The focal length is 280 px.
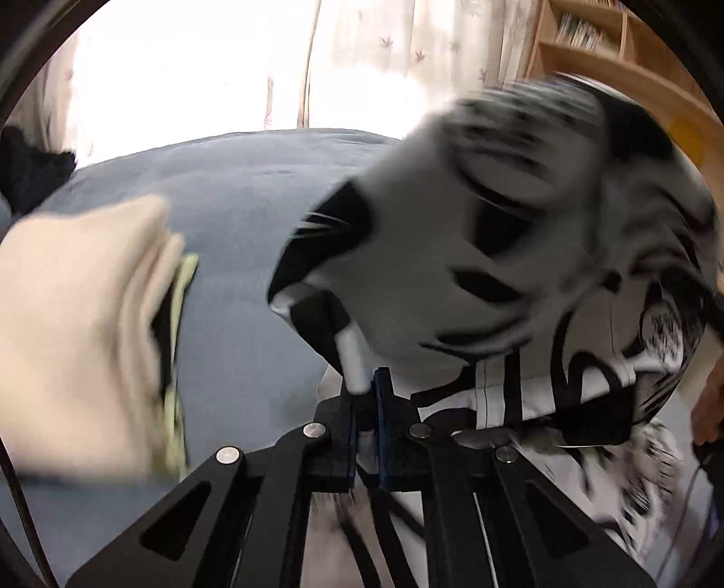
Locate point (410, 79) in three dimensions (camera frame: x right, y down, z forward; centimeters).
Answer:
(19.1, -90.2, 83.8)

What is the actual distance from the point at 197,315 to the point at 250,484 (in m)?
0.241

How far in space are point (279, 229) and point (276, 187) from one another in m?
0.158

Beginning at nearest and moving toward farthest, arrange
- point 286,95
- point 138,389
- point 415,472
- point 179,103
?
point 415,472 → point 138,389 → point 179,103 → point 286,95

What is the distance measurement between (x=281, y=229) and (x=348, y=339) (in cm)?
32.2

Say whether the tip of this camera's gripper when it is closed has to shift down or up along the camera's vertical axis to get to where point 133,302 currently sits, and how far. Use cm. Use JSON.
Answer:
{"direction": "up", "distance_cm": 3.7}

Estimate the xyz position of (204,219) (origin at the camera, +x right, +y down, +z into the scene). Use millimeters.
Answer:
(-248, -137, 376)

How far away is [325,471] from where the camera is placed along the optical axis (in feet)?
0.214

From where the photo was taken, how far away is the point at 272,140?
734 millimetres

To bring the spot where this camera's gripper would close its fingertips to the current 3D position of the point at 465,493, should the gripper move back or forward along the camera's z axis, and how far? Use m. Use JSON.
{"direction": "back", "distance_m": 0.079}

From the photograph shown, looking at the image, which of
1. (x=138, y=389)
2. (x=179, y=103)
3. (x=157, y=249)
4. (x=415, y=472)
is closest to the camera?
(x=415, y=472)

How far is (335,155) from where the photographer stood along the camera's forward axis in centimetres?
68.0

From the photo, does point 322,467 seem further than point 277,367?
No

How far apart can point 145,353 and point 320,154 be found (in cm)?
68.7

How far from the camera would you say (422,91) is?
0.879 meters

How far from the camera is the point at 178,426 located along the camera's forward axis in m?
0.146

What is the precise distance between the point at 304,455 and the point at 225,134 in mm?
972

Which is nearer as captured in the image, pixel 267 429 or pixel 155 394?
pixel 155 394

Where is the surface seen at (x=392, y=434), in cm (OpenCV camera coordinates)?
(0.9, 3.9, 7.9)

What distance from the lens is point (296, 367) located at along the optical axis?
242 mm

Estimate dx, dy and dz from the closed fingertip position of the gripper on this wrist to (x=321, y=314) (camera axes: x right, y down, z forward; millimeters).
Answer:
(-15, -32, -25)

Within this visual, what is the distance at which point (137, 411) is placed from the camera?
0.367ft

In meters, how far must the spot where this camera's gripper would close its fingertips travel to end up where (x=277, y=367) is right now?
0.133

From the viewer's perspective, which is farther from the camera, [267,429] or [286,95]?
[286,95]

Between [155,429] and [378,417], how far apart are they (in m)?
0.136

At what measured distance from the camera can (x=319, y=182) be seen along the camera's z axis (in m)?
0.531

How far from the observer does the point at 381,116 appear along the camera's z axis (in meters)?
0.919
